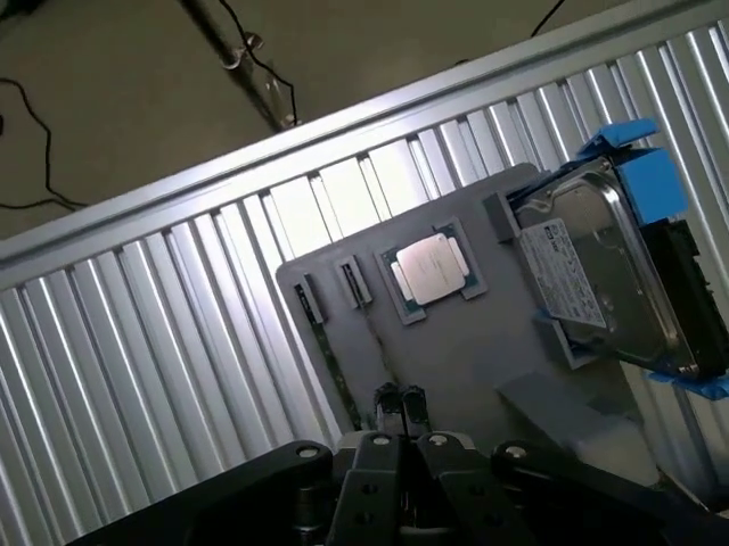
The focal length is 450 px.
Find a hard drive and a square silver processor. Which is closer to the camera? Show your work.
Hard drive: at (594, 274), depth ≈ 21.9 cm
Square silver processor: at (432, 274), depth ≈ 31.2 cm
Depths: 21.9 < 31.2
Closer: hard drive
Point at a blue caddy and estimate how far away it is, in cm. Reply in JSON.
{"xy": [649, 170], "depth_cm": 17.3}
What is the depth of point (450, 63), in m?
1.137
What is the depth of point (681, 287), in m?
0.177
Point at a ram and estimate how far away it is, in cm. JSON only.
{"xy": [326, 346], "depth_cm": 32.6}
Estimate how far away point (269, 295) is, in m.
0.337
